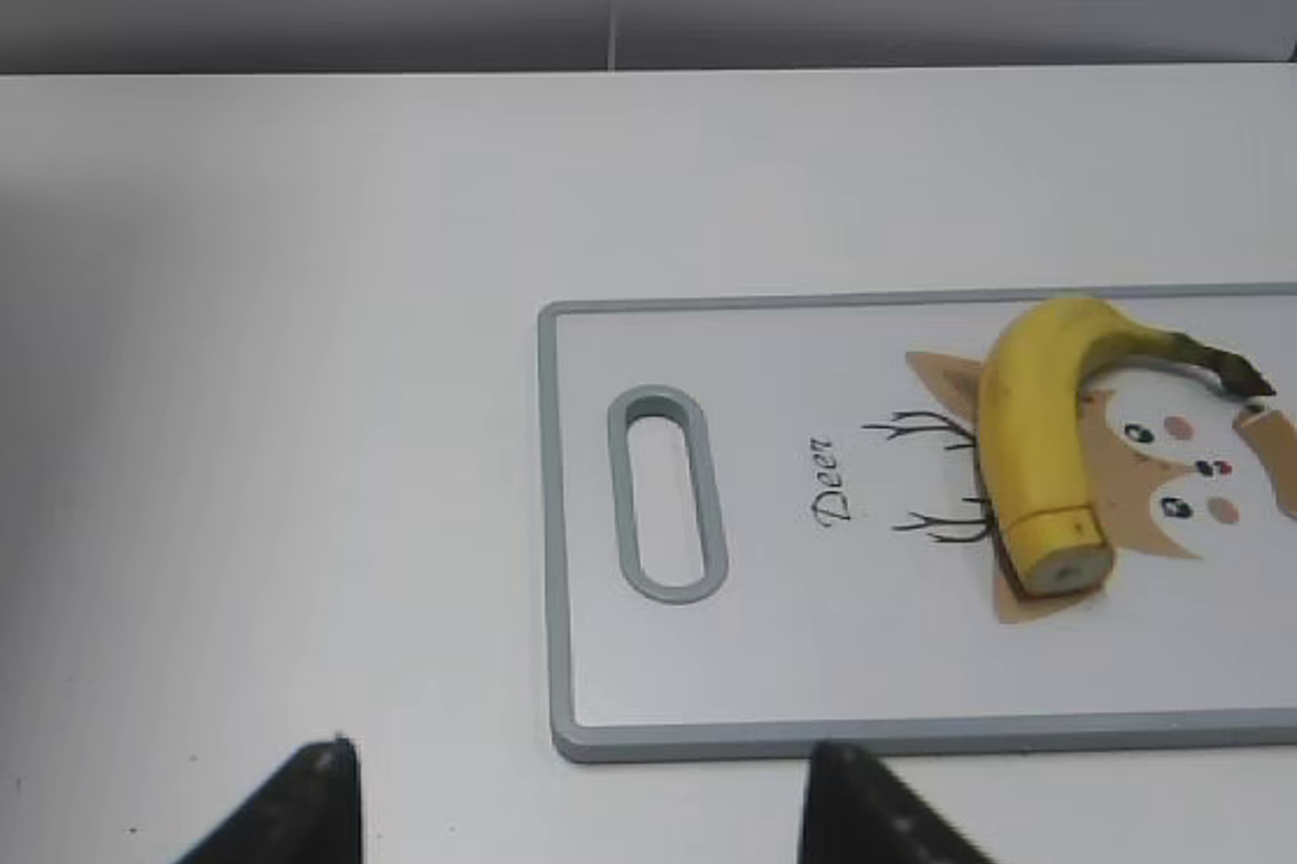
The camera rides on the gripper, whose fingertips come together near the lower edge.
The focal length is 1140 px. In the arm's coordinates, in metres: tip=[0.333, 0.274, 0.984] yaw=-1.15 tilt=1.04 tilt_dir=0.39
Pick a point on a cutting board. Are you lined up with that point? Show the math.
Cutting board: at (823, 595)
Where the gripper would land if it went straight down: below the picture
Gap right in the picture: about 0.108 m
Gap up in the picture: about 0.196 m
Picture right, in the arm's axes = (cos(yaw), sin(yaw)) = (cos(-1.15), sin(-1.15)) = (0.408, -0.913)
Picture up, in the arm's axes = (-sin(yaw), cos(yaw)) = (0.913, 0.408)
Move = gap right * picture right + gap up * picture up = 0.108 * (0.408, -0.913) + 0.196 * (0.913, 0.408) = (0.223, -0.019) m
Target = tip + move = (0.333, 0.274) + (0.223, -0.019) = (0.556, 0.255) m
Distance to move = sqrt(0.223^2 + (-0.019)^2) = 0.224 m
Lined up (within 0.02 m)? 0.224 >= 0.02, so no
